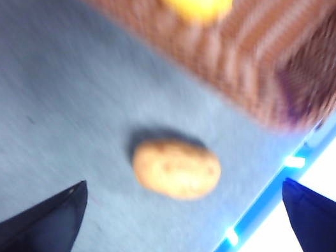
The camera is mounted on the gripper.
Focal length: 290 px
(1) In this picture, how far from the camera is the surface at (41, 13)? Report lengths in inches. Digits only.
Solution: 12.7
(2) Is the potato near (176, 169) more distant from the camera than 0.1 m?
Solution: yes
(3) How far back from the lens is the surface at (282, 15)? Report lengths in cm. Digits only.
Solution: 28.2
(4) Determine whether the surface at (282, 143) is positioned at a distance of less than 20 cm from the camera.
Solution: no
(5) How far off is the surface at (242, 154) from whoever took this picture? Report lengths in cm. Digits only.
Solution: 34.2
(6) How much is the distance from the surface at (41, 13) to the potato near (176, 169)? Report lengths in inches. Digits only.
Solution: 8.6
